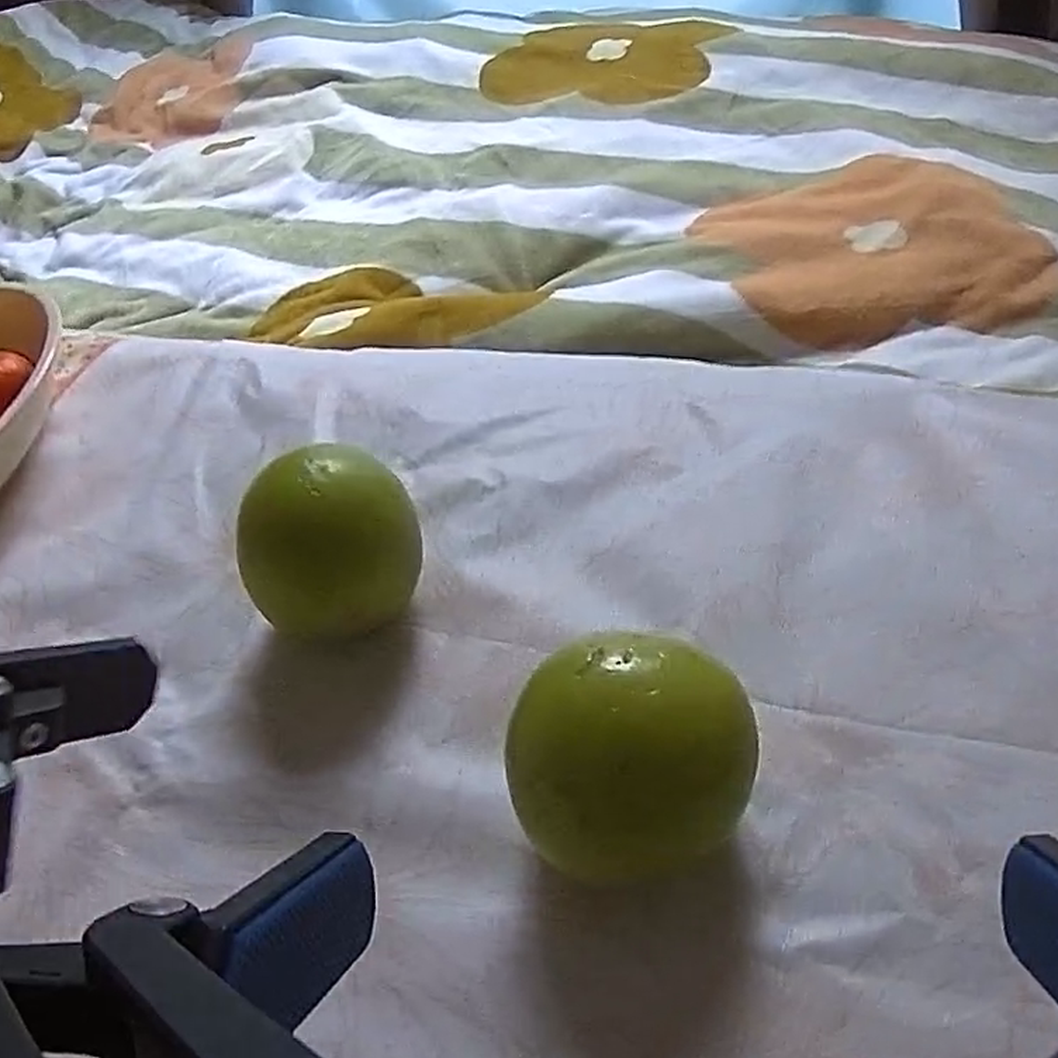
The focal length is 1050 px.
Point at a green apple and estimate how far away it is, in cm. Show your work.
Pixel: (632, 751)
Edges: (505, 757), (757, 757)
Size in pixels = 757 - 505 = 252 px
True size ≈ 5.3 cm
Distance = focal length × true size / size in pixels = 1050 × 5.3 / 252 = 22.1 cm
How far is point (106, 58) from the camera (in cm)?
121.7
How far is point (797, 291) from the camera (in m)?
0.72
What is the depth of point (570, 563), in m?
0.30
